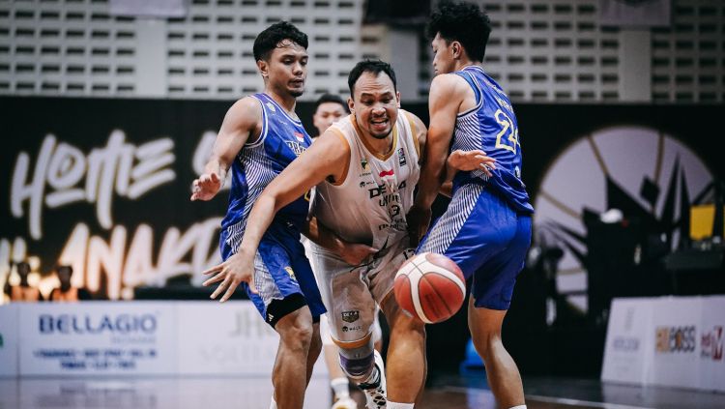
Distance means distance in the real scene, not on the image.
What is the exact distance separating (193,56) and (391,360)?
18051 millimetres

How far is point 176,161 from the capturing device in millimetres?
24272

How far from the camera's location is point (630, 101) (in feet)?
84.0

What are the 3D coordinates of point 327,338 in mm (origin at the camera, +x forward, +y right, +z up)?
(11751, -250, -951)

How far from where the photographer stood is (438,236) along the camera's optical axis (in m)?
7.69

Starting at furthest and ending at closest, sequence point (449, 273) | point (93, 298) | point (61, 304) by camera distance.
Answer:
point (93, 298) > point (61, 304) > point (449, 273)

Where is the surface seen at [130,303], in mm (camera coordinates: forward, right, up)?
(20164, -2823, -1197)

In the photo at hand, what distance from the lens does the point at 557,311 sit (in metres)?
23.2

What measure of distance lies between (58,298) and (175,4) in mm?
4857

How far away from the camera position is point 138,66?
984 inches

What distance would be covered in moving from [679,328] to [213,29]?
38.1 feet

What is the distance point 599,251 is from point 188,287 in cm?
525

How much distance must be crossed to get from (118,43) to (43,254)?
3453mm

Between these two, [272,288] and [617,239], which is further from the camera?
[617,239]

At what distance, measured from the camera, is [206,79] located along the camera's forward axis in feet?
82.7

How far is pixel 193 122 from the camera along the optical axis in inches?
959

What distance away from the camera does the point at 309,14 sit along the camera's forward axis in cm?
2532

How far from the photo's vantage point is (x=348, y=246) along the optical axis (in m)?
8.46

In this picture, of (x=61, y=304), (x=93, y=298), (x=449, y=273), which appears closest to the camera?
(x=449, y=273)

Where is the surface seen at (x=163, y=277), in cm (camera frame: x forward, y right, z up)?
(2419, -289, -107)

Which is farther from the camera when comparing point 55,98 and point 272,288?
point 55,98

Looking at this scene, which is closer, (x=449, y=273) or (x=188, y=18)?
(x=449, y=273)

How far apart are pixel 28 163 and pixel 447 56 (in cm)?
1655
